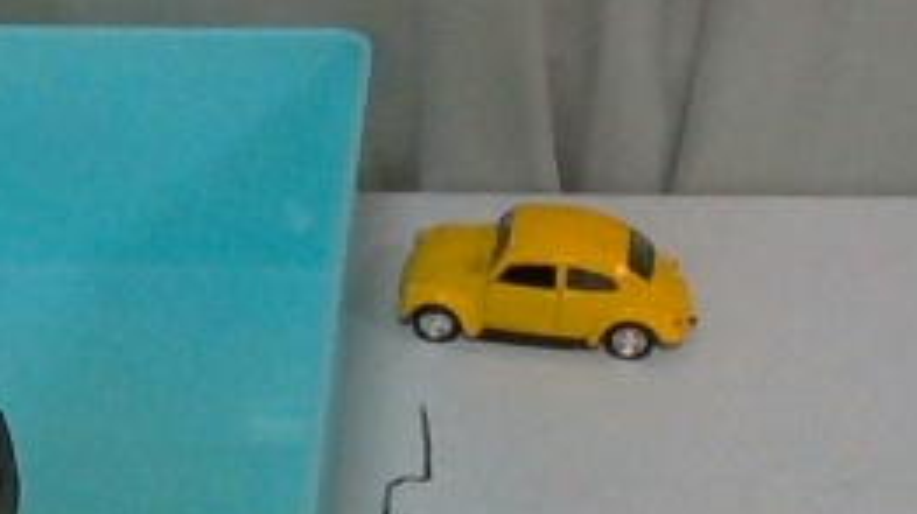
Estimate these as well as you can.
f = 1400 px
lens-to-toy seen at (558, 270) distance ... 48.8 cm
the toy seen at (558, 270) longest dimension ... 10.3 cm
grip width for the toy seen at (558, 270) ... 4.7 cm
